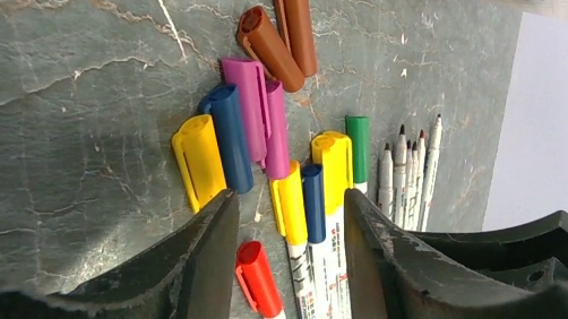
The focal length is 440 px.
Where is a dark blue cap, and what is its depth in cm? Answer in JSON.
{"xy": [310, 173], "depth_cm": 21.6}
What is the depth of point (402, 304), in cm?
6.9
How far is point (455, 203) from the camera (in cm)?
53.0
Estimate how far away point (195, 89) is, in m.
0.154
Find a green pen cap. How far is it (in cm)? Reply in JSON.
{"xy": [355, 124], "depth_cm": 24.8}
